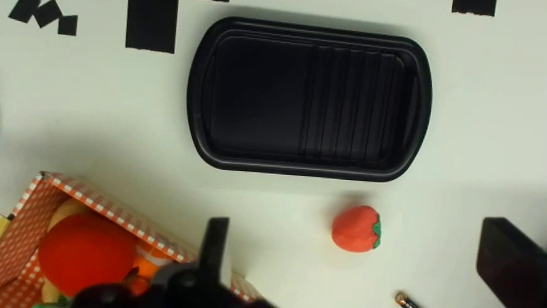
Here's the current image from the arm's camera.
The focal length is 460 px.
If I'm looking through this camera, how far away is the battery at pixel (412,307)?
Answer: Roughly 564 mm.
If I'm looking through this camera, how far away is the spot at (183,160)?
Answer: Roughly 508 mm.
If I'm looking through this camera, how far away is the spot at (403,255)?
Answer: Roughly 553 mm.
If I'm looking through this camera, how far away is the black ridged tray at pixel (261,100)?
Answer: Roughly 493 mm.
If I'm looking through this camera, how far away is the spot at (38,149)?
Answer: Roughly 491 mm.
